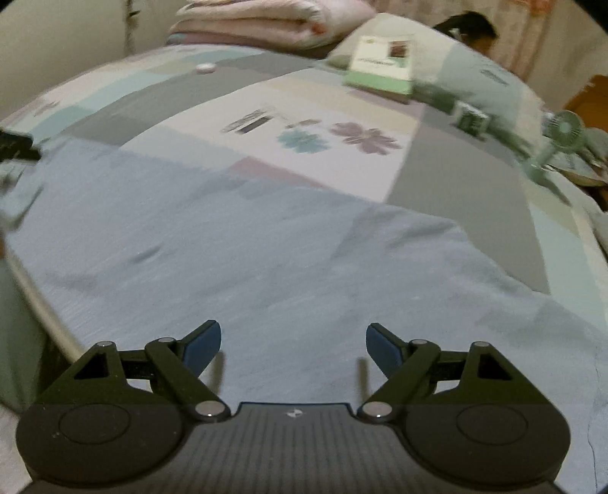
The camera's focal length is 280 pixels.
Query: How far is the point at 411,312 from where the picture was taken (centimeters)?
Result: 20.0 centimeters
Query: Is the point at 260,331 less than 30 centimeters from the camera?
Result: yep
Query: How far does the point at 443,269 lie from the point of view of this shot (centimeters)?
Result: 22.8 centimeters
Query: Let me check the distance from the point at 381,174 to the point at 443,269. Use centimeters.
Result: 16.1 centimeters
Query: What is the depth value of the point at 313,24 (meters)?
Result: 0.686 meters
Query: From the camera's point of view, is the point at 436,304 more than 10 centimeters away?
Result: yep
